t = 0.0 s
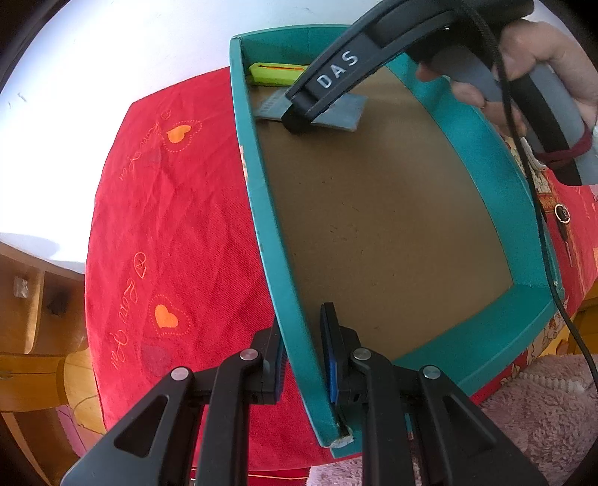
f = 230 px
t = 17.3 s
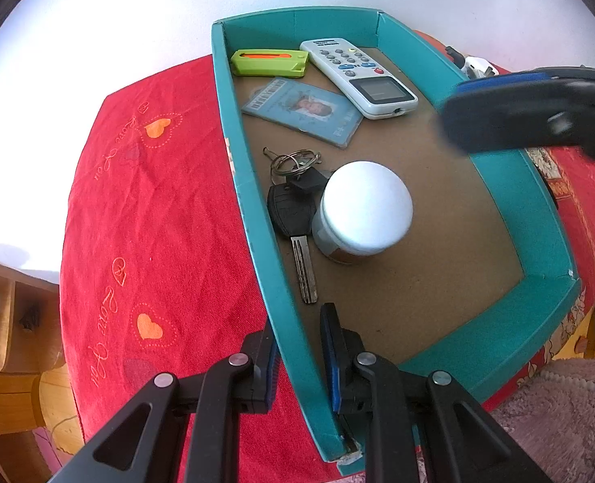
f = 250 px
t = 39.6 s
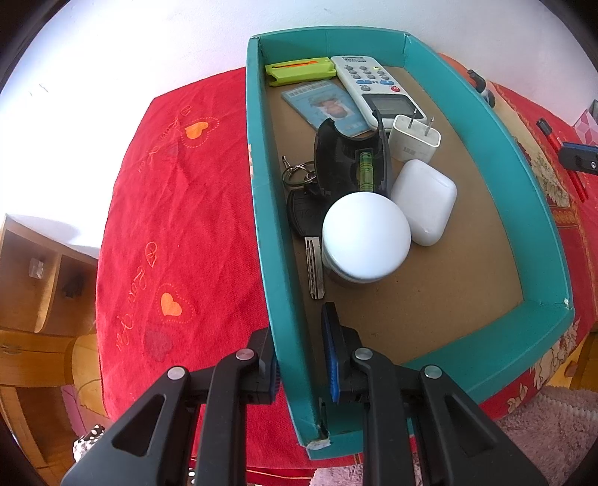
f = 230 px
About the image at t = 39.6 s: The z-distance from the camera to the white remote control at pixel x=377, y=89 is 6 inches.
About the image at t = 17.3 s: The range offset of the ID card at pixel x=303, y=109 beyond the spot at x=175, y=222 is 1 inch.
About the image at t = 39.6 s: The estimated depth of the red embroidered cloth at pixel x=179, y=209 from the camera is 6 inches.
